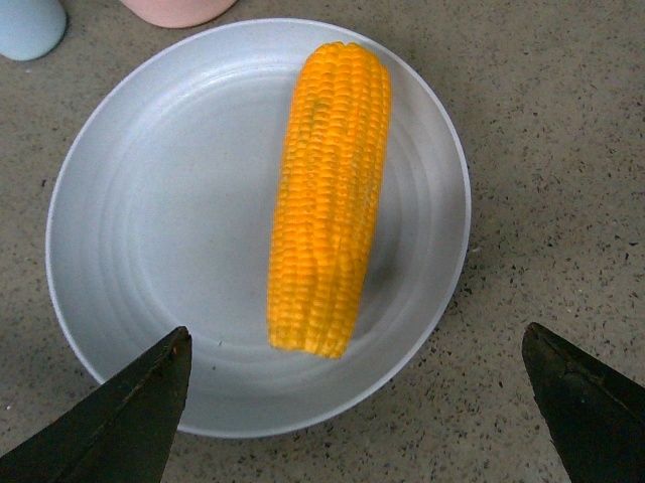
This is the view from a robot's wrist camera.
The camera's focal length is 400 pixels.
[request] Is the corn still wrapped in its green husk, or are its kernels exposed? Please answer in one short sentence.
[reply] The kernels of the corn are exposed.
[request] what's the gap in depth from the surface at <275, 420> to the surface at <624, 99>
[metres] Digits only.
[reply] 0.039
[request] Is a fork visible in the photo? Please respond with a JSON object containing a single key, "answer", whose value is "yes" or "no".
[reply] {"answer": "no"}
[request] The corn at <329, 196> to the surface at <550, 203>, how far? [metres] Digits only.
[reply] 0.123
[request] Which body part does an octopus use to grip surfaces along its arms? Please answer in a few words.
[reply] Its suckers
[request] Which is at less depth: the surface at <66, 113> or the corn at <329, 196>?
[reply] corn at <329, 196>
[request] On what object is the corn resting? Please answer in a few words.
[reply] On a pale, round plate
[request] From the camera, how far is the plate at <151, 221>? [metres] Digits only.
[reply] 0.235
